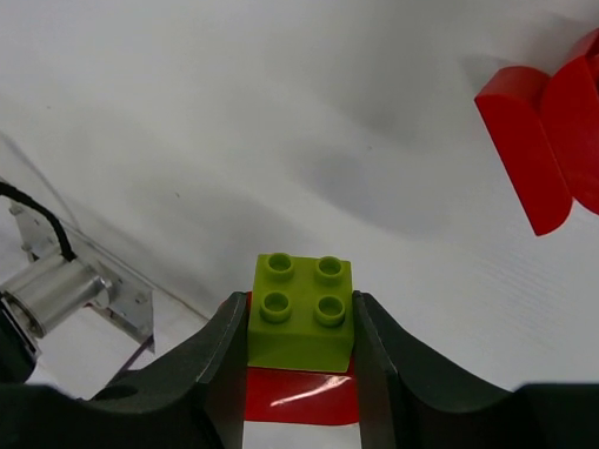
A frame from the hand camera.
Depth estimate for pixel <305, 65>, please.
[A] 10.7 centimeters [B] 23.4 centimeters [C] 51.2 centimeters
B
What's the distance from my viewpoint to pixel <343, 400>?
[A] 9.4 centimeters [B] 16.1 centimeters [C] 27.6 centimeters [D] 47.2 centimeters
B
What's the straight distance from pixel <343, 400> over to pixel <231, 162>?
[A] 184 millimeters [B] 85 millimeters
A
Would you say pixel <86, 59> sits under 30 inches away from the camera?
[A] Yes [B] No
A
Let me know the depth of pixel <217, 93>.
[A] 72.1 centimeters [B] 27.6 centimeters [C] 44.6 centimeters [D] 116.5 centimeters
B
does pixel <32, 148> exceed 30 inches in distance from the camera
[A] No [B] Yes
A
